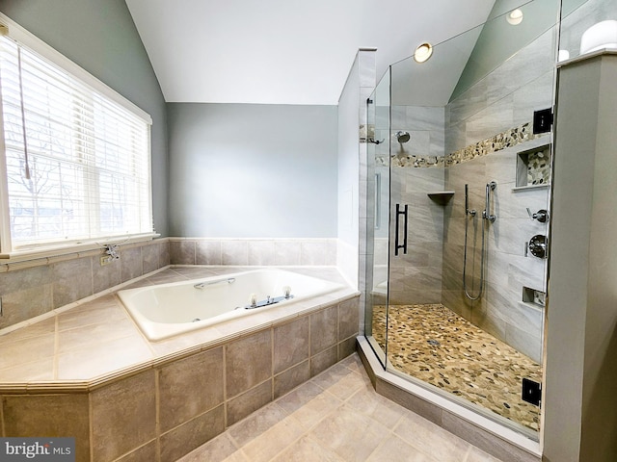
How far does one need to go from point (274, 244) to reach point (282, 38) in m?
2.04

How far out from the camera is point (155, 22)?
2018mm

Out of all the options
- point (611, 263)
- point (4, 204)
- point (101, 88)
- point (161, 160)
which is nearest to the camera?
point (611, 263)

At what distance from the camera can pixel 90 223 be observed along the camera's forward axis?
1.66m

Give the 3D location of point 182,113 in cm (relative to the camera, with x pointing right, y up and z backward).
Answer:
(-143, 135, -263)

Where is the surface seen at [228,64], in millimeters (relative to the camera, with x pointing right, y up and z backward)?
(-792, 1655, -2299)

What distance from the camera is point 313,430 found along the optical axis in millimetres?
1218

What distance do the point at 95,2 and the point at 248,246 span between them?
7.43ft

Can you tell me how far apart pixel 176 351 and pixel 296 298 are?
2.72 feet

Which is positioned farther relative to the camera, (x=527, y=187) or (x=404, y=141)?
(x=404, y=141)

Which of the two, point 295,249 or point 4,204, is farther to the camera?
point 295,249

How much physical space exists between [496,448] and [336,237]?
2.03m

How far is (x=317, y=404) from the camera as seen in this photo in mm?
1396

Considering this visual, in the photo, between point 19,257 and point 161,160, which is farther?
point 161,160

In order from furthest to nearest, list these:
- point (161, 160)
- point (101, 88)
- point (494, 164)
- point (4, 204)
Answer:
point (161, 160) → point (494, 164) → point (101, 88) → point (4, 204)

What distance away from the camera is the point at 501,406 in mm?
1227

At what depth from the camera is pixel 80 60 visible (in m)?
1.55

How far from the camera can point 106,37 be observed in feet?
5.72

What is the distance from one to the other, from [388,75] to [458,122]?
1.10 m

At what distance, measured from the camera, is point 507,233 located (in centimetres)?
192

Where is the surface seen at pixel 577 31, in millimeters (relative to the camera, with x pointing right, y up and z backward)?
(1610, 1195, -1380)

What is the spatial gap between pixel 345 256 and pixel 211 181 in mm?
1755

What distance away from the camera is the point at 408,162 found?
2.68 meters
